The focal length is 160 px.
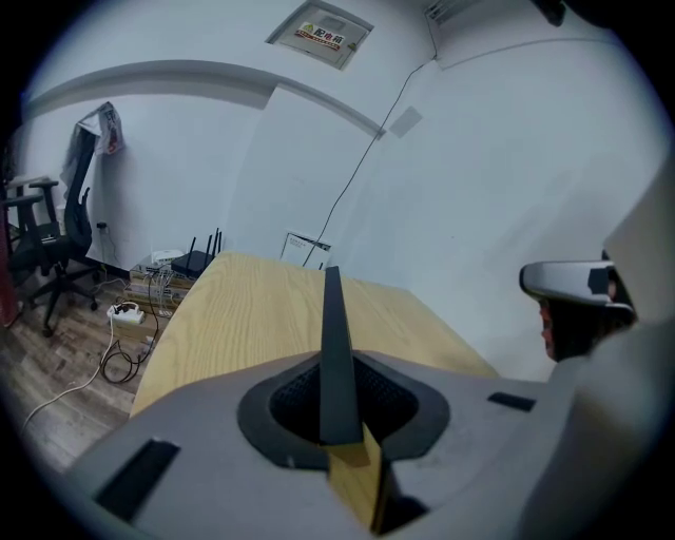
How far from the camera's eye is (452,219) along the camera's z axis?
0.466m

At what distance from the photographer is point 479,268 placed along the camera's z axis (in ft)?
1.225

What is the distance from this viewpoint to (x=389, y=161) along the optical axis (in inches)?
31.43

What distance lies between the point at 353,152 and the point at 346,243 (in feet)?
1.774

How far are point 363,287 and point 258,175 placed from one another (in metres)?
0.758

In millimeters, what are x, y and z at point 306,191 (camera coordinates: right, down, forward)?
(-180, -431, 807)

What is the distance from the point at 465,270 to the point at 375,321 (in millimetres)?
344

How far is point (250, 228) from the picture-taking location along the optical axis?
31.44 inches

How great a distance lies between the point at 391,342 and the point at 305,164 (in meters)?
0.881

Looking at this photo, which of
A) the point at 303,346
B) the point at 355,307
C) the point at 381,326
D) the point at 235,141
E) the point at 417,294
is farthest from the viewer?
the point at 235,141

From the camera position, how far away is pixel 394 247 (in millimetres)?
680

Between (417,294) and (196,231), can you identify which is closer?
(417,294)

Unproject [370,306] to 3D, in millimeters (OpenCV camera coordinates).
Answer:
(70, 81, 346)

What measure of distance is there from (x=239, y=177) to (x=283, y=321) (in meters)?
0.829

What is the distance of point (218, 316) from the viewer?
0.530ft

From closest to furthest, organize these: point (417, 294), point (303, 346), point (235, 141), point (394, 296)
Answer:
point (303, 346) < point (394, 296) < point (417, 294) < point (235, 141)

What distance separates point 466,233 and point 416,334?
0.368 metres

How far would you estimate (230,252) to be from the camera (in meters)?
0.309

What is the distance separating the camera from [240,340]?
15.0 centimetres

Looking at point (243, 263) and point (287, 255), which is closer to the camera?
point (243, 263)

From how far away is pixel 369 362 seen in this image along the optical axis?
8.1 centimetres

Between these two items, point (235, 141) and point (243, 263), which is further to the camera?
point (235, 141)

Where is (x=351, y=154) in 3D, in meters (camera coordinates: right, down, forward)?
(0.070, -0.655, 0.782)
